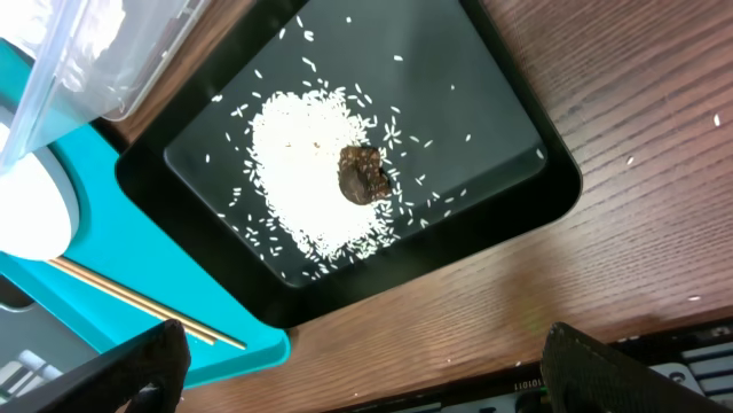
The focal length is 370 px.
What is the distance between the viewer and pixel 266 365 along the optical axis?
40.5 centimetres

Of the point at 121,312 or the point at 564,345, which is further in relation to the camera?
the point at 121,312

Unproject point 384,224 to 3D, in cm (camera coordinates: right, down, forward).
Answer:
(1.6, 1.5, 28.6)

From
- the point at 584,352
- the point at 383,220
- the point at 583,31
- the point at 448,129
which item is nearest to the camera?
the point at 584,352

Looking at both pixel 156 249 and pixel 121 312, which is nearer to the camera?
pixel 156 249

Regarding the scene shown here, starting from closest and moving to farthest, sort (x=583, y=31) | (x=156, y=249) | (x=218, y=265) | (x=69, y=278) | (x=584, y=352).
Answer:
(x=584, y=352) → (x=583, y=31) → (x=218, y=265) → (x=156, y=249) → (x=69, y=278)

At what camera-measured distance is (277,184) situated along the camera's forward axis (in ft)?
0.952

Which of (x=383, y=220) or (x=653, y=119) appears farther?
(x=383, y=220)

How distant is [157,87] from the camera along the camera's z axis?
274 millimetres

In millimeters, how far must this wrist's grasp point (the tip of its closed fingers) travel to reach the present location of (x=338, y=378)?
361

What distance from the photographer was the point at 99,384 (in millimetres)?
65

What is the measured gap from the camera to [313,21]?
0.724 feet

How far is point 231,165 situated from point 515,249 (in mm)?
225

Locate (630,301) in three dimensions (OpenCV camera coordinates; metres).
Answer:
(0.197, 0.071, 0.272)

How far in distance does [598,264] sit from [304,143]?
0.743ft

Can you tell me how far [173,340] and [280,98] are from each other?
193mm

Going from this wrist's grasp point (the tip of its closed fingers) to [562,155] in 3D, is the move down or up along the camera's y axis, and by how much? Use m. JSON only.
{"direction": "up", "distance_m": 0.063}

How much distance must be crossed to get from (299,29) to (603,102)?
182mm

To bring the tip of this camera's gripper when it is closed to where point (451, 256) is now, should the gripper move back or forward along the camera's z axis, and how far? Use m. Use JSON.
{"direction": "forward", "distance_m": 0.156}

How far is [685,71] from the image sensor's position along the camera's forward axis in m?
0.192

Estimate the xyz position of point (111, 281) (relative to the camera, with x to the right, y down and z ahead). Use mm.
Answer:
(-286, 87, 420)

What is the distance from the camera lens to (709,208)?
0.737 feet

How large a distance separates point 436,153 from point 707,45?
0.145 metres

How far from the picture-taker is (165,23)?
0.766ft

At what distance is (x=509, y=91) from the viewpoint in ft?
0.707

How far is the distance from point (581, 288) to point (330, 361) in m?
0.261

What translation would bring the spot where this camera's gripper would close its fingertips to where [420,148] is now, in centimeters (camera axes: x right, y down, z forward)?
(3.8, -7.2, 15.1)
